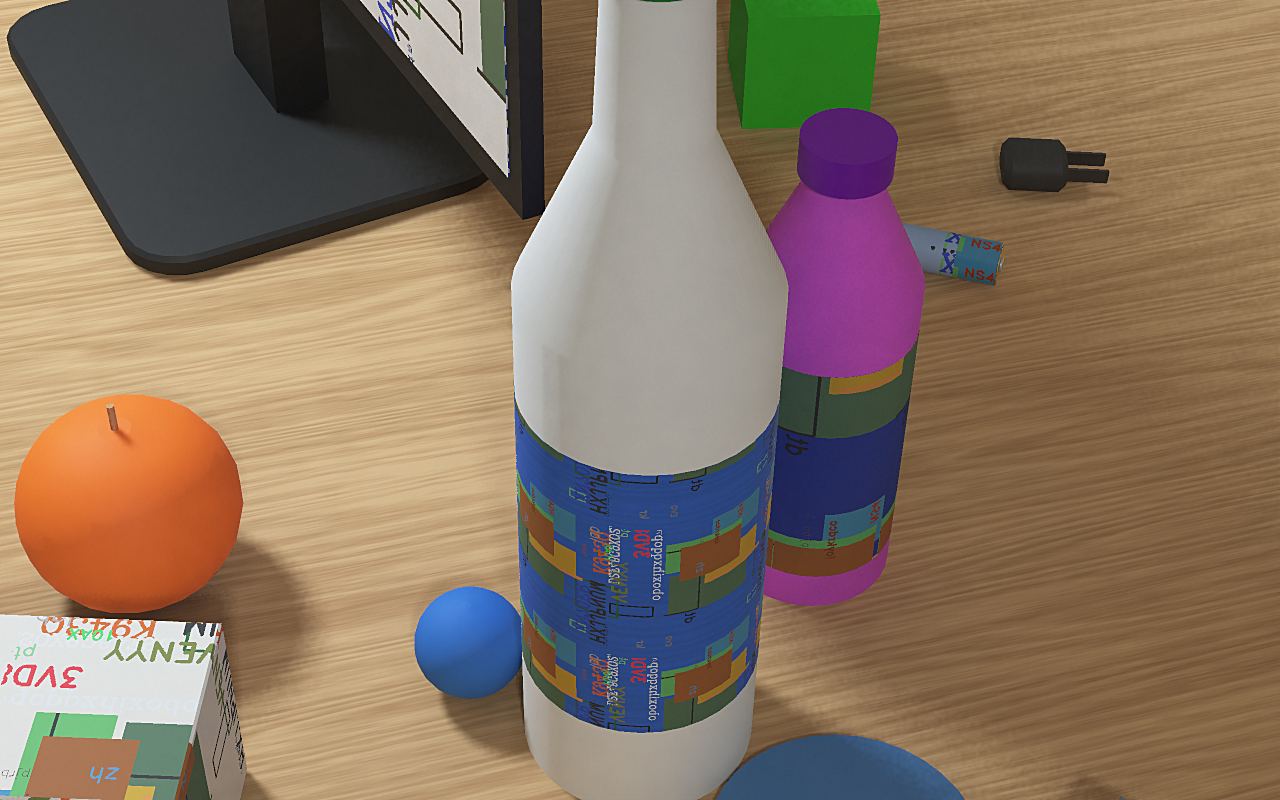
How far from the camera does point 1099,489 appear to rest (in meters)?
0.781

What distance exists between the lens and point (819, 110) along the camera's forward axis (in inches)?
37.32

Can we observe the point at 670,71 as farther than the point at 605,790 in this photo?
No

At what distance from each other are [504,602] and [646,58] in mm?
242

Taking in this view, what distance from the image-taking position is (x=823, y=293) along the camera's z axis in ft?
2.124

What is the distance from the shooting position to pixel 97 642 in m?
0.622

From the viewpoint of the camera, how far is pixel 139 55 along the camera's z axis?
0.970 meters

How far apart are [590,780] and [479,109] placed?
21.8cm

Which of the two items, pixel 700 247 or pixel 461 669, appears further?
pixel 461 669

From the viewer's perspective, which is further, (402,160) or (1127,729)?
(402,160)

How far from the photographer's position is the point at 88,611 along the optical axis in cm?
72.7

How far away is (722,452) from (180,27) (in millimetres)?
519

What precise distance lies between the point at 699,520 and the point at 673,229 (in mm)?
93

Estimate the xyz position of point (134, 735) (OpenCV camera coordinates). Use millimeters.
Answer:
(-145, 96, 596)

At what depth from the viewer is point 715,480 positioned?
57.5 centimetres

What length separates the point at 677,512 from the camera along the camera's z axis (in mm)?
578

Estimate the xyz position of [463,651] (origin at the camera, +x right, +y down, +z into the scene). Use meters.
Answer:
(-0.057, 0.082, 0.676)
